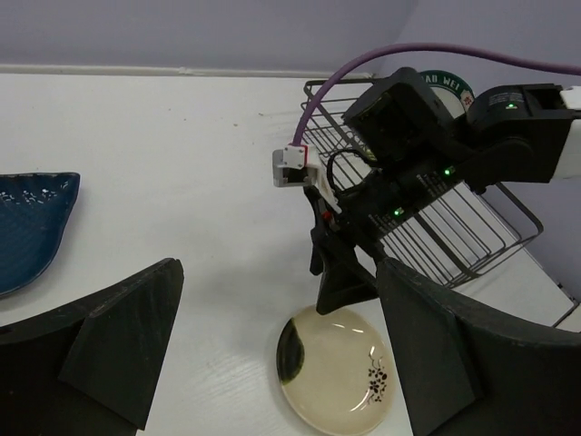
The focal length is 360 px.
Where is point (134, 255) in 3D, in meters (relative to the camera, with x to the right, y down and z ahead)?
(-0.187, 0.038, 0.417)

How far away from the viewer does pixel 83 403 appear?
0.080m

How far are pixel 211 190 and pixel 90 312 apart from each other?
442 millimetres

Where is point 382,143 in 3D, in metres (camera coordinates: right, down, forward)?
(0.078, -0.070, 0.309)

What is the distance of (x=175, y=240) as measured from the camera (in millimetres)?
447

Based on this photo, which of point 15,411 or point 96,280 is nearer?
point 15,411

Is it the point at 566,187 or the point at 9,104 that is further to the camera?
the point at 566,187

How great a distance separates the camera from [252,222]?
508 mm

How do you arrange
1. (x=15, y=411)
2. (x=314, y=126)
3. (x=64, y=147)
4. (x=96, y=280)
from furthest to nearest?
(x=314, y=126)
(x=64, y=147)
(x=96, y=280)
(x=15, y=411)

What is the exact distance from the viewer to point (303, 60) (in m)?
0.836

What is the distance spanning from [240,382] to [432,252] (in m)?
0.396

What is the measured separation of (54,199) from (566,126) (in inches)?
19.35

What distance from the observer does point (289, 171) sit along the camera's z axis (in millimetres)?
319

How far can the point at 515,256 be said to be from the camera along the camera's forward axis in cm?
69.6

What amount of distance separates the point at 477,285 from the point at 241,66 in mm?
637

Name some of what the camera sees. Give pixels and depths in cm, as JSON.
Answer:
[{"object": "rack", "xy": [453, 227], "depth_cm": 67.8}, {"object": "cream plate", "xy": [330, 372], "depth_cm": 41.4}]

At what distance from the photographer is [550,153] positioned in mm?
270

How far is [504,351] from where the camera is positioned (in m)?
0.063
